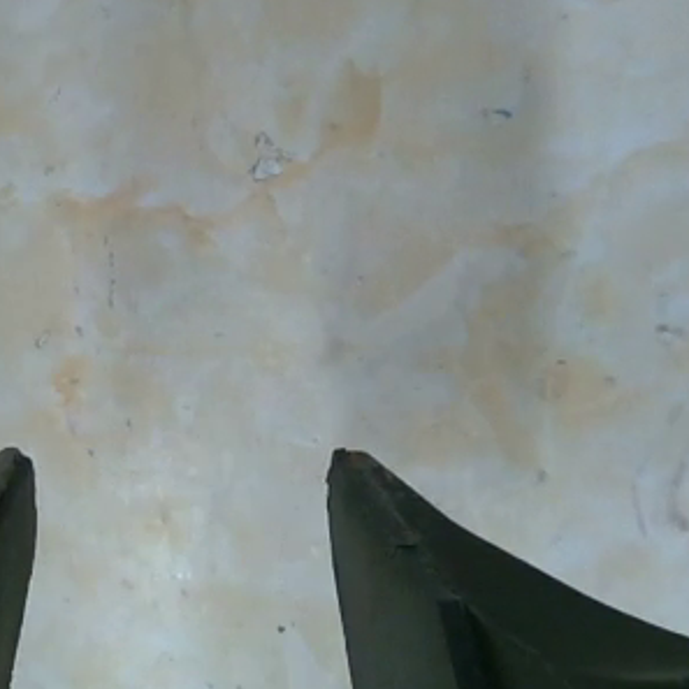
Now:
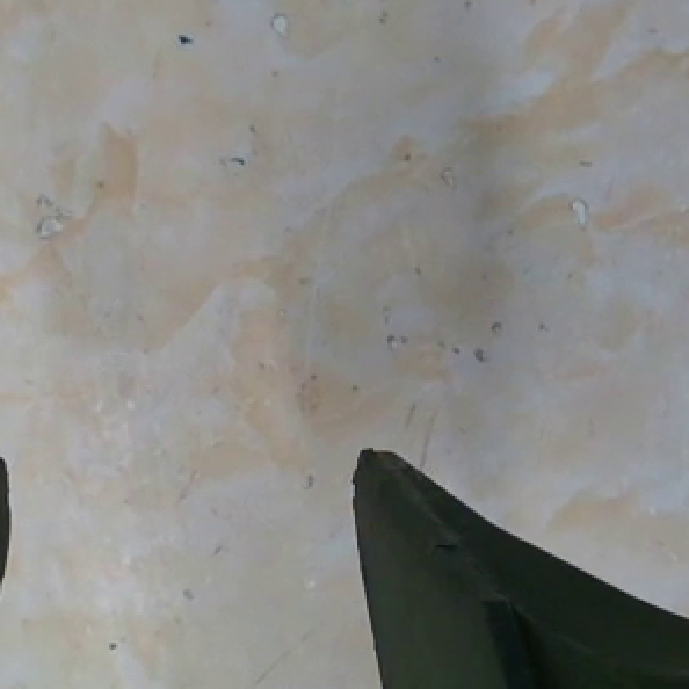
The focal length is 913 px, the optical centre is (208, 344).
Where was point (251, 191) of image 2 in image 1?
[515, 148]
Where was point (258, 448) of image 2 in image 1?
[483, 434]
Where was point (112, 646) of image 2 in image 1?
[280, 628]
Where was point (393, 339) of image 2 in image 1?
[665, 329]
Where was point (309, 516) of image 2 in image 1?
[534, 514]
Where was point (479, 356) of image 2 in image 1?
out of view
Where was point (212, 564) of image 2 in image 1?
hidden
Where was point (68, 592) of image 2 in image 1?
[237, 566]
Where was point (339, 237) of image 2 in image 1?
[615, 209]
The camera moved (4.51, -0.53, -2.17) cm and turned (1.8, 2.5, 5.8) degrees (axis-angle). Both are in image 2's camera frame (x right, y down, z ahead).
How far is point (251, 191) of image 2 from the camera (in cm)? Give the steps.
In image 1: (515, 148)
Lens distortion: small
Corrected for the turn = (515, 148) rotated by (-1.8, -2.5, -5.8) degrees = (450, 153)
Shift in x = 450 − 251 = 199 px
Pixels from centre = 450 − 208 = 242 px
Depth = (focal length × move right − pixels from centre × move ahead) ÷ shift = (913 × 4.51 − 242 × (-2.17)) ÷ 199 = (4117.63 − (-525.14)) ÷ 199 = 4642.77 ÷ 199 = 23.3 cm
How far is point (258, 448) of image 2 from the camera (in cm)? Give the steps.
In image 1: (483, 434)
Lens distortion: small
Corrected for the turn = (483, 434) rotated by (-1.8, -2.5, -5.8) degrees = (450, 436)
Shift in x = 450 − 258 = 192 px
Pixels from centre = 450 − 208 = 242 px
Depth = (focal length × move right − pixels from centre × move ahead) ÷ shift = (913 × 4.51 − 242 × (-2.17)) ÷ 192 = (4117.63 − (-525.14)) ÷ 192 = 4642.77 ÷ 192 = 24.2 cm
